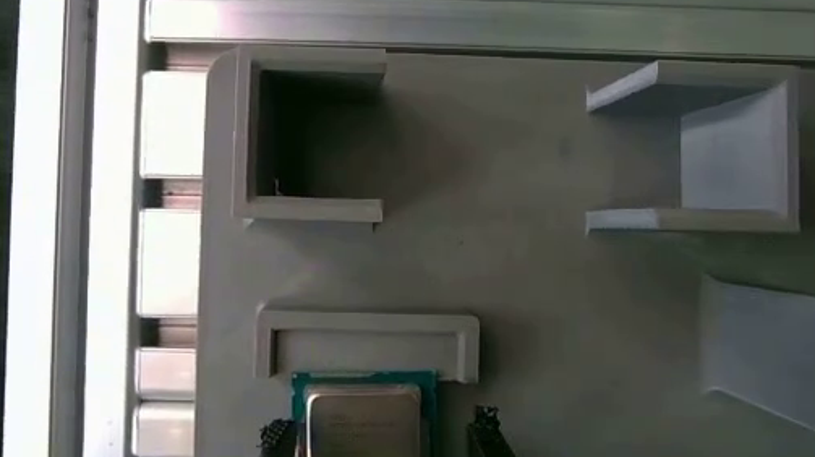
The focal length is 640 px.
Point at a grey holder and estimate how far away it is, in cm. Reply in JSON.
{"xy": [733, 111], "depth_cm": 15.9}
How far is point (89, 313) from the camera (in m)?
0.18
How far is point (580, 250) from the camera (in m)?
0.18
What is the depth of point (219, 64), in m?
0.18
